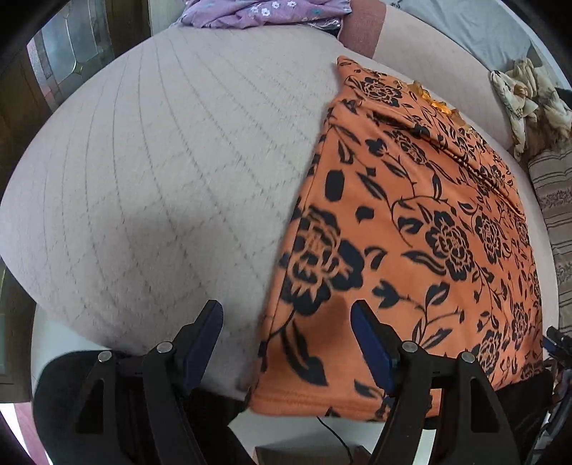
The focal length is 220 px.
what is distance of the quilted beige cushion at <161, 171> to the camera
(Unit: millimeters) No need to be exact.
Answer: 146 mm
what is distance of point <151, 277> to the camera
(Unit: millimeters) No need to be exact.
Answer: 118 mm
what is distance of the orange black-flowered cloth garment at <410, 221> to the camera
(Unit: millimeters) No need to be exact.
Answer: 165 mm
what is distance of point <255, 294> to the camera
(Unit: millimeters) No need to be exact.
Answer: 127 mm
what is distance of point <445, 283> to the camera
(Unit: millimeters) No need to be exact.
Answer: 149 mm
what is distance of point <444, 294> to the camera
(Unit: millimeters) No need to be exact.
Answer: 145 mm
